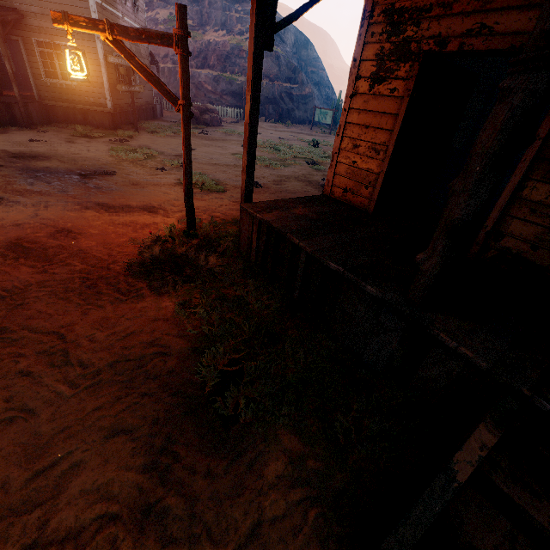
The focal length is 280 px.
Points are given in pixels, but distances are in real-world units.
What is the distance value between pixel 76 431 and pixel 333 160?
17.2 ft

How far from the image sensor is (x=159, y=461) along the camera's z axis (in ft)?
7.07

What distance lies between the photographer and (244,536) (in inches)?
72.2

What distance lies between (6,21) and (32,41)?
1288 millimetres

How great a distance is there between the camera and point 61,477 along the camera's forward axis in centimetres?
201

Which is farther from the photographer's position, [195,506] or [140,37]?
[140,37]

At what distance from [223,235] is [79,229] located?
8.82 ft

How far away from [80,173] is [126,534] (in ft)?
29.6

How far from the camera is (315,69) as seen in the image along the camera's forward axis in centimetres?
4781

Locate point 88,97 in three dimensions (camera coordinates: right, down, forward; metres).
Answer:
(-8.96, -8.51, 13.18)

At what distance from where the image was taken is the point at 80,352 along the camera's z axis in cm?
290

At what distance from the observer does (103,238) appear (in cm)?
500

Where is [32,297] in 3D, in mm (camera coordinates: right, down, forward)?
(-3098, 291, 3510)

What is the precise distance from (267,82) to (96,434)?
35518 mm

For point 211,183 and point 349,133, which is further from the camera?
point 211,183

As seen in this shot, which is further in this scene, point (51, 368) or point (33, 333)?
point (33, 333)

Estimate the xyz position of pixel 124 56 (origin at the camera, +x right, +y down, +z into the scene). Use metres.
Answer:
(-2.15, -3.11, 3.91)

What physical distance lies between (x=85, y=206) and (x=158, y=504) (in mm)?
6194

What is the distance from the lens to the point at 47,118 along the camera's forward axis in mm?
13391

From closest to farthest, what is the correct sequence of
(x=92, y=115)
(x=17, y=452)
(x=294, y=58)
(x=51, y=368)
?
1. (x=17, y=452)
2. (x=51, y=368)
3. (x=92, y=115)
4. (x=294, y=58)

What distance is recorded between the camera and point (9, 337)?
2.95m

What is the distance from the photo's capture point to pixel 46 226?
5113 mm

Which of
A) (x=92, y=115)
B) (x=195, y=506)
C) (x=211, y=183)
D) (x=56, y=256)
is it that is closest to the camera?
(x=195, y=506)
